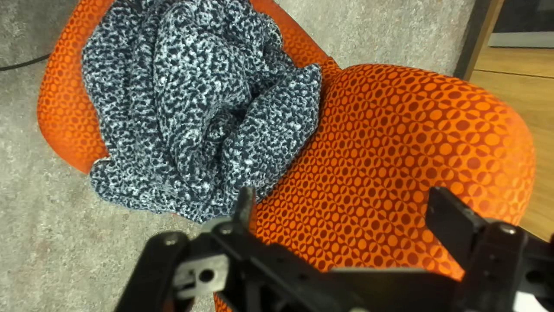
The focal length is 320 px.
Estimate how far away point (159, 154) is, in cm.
45.9
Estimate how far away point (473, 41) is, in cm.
130.6
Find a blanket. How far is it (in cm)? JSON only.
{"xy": [204, 99], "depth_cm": 44.3}
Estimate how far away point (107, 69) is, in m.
0.503
